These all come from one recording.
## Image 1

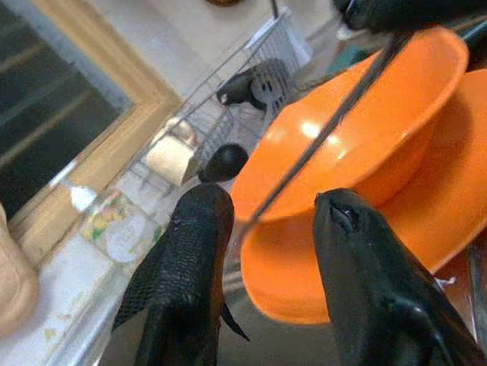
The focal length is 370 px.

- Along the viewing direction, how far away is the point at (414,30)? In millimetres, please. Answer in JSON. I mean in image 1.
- {"answer_mm": 77}
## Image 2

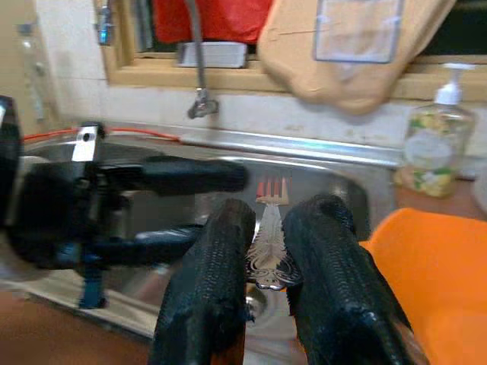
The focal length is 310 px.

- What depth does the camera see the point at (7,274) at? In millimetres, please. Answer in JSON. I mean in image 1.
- {"answer_mm": 452}
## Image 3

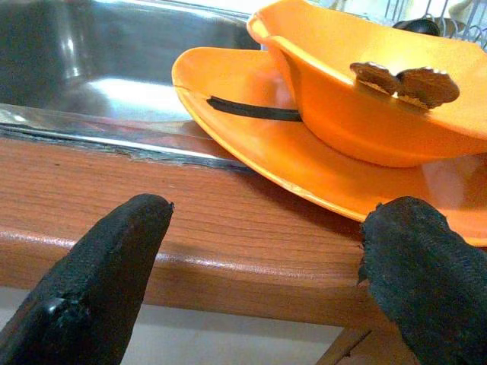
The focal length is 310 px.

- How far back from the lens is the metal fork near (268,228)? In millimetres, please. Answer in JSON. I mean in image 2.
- {"answer_mm": 108}
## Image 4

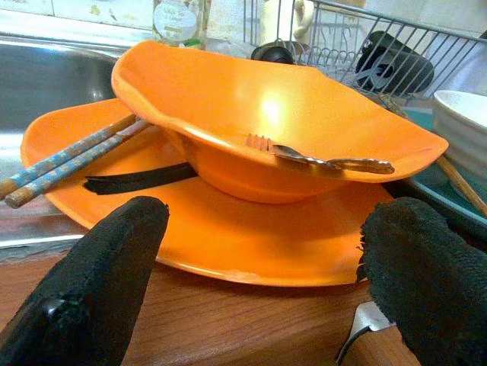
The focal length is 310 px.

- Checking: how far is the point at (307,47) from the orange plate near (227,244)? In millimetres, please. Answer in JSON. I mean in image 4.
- {"answer_mm": 443}
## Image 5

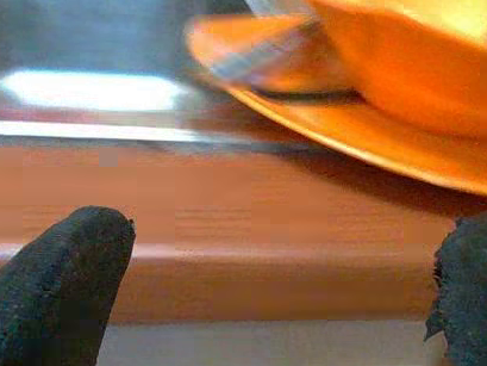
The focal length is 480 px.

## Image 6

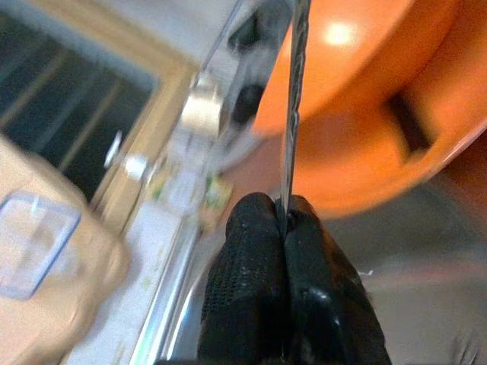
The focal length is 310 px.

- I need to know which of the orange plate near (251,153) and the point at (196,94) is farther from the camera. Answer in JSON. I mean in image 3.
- {"answer": "point at (196,94)"}
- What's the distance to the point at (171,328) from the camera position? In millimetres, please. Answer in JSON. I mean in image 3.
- {"answer_mm": 180}
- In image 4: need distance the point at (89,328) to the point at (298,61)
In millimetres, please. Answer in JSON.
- {"answer_mm": 519}
